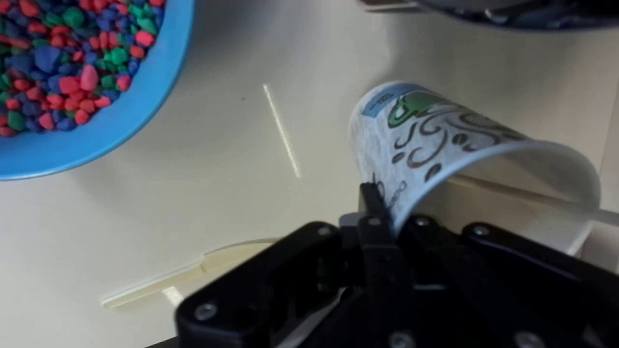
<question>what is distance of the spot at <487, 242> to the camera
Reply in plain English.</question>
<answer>The z-distance from the camera to the spot at <487, 242> is 0.114 metres.</answer>
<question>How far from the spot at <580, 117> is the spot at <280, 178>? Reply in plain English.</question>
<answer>The segment joining the spot at <280, 178> and the spot at <580, 117> has a length of 0.243 metres.</answer>
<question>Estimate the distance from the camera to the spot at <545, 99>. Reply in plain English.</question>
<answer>The depth of the spot at <545, 99> is 0.267 metres.</answer>
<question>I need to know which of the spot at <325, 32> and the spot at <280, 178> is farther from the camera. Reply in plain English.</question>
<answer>Between the spot at <325, 32> and the spot at <280, 178>, the more distant from the lens is the spot at <280, 178>.</answer>
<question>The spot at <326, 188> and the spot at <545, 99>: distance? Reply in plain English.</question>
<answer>The estimated distance from the spot at <545, 99> to the spot at <326, 188> is 0.177 metres.</answer>
